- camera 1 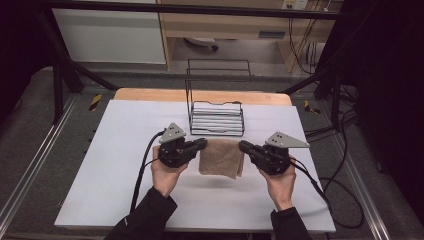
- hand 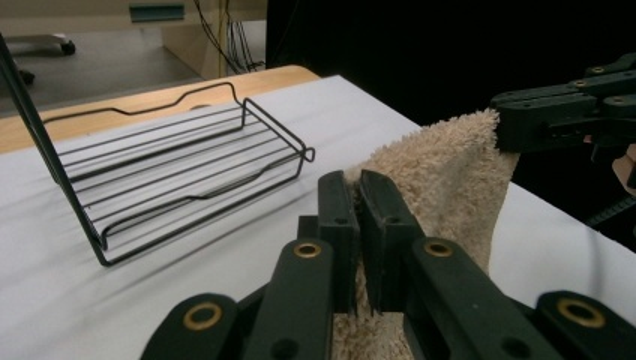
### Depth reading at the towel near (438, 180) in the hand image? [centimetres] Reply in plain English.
From the lens, the towel near (438, 180) in the hand image is about 14.0 cm away.

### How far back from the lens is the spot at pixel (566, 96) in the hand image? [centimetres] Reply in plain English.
The photo places the spot at pixel (566, 96) in the hand image at a depth of 15.1 cm.

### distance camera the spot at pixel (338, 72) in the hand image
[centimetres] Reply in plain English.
The spot at pixel (338, 72) in the hand image has a depth from the camera of 150.7 cm.

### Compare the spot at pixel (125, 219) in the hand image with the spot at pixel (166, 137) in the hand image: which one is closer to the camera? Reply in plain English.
Looking at the spot at pixel (125, 219) in the hand image and the spot at pixel (166, 137) in the hand image, what sits nearer the lens is the spot at pixel (125, 219) in the hand image.

